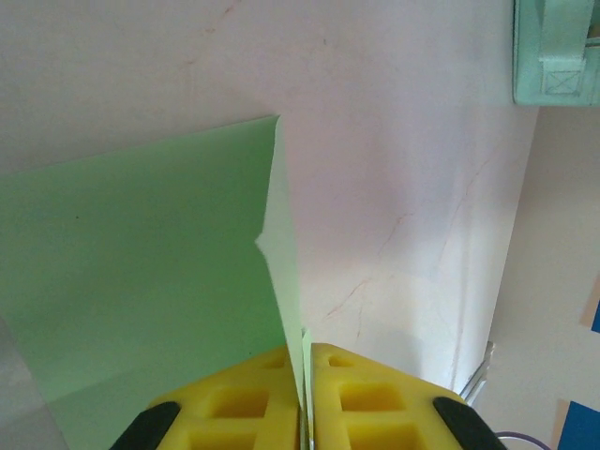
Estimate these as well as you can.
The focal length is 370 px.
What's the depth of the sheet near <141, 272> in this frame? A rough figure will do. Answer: I'd estimate 11 cm.
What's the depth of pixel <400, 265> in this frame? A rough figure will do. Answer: I'd estimate 26 cm.
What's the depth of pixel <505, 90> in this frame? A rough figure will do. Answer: I'd estimate 37 cm.
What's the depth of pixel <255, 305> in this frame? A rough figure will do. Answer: I'd estimate 15 cm.
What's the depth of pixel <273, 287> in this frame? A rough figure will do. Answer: I'd estimate 15 cm.
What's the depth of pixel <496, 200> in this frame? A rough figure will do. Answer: I'd estimate 44 cm.
